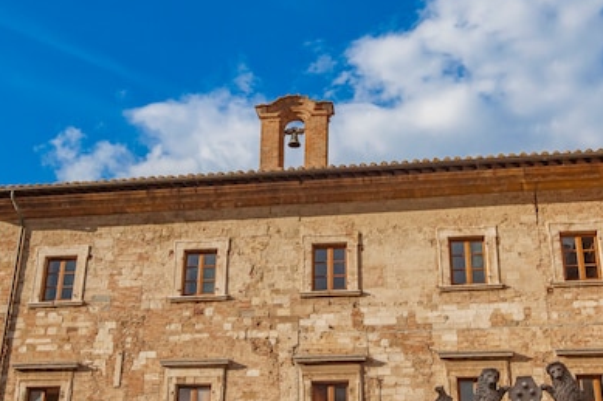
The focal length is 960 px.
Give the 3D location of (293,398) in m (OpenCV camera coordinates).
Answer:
(-0.15, 3.90, 19.01)

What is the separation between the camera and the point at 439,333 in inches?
750

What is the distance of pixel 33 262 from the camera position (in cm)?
2127

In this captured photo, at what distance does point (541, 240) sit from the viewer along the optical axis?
64.0 ft

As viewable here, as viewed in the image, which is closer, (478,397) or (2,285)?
(478,397)

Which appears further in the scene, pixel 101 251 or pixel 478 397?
pixel 101 251

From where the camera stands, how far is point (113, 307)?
20.4 m

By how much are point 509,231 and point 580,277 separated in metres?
1.67

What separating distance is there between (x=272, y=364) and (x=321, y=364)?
3.39ft

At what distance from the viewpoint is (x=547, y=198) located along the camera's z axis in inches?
779

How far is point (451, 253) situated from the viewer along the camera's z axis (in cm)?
1985

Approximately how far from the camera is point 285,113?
22394mm

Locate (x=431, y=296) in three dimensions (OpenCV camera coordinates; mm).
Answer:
(2623, 1934, 19405)

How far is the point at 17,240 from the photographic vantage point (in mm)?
21536

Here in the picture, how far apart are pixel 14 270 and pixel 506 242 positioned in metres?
10.6

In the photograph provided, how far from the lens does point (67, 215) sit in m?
21.6

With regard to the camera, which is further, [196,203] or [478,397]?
[196,203]

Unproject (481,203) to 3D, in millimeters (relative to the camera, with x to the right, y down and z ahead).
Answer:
(3748, 63, 20015)

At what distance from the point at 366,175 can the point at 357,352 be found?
3.69 m

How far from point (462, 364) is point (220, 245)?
5677mm

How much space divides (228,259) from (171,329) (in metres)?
1.89
